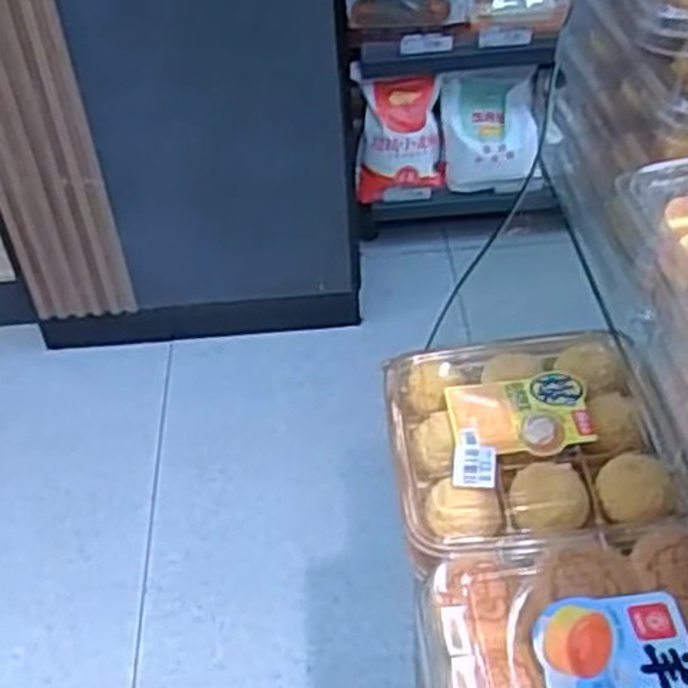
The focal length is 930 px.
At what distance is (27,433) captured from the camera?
1.68 meters

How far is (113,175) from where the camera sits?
178.4 centimetres

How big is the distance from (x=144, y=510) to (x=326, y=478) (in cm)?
31.1

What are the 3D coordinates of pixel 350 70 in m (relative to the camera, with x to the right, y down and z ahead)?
(0.012, -0.523, 1.784)

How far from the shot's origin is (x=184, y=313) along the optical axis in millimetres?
1783

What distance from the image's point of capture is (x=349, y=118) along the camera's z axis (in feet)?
6.22

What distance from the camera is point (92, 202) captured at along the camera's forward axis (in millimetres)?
1608

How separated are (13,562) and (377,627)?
610 millimetres

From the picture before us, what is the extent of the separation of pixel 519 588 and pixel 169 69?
138.0 centimetres

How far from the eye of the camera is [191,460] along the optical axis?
1.62 metres

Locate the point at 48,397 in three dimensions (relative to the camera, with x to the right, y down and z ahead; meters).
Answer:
(-0.560, 0.102, 1.738)

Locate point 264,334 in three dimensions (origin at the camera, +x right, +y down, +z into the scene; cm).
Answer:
(-15.7, -1.8, 182.1)

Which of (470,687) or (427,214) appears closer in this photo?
(470,687)

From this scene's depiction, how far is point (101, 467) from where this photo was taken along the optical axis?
5.321ft

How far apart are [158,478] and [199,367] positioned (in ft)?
0.89

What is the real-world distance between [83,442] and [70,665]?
0.44m

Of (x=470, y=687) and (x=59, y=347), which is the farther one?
(x=59, y=347)

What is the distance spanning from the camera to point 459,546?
66.5 centimetres

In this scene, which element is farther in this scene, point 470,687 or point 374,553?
point 374,553

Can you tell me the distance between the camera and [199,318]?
1.79 meters

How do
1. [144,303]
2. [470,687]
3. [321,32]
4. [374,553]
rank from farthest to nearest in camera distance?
[144,303] > [321,32] > [374,553] > [470,687]

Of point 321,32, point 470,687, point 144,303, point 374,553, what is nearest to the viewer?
point 470,687

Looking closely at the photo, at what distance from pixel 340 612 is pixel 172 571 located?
0.933 feet
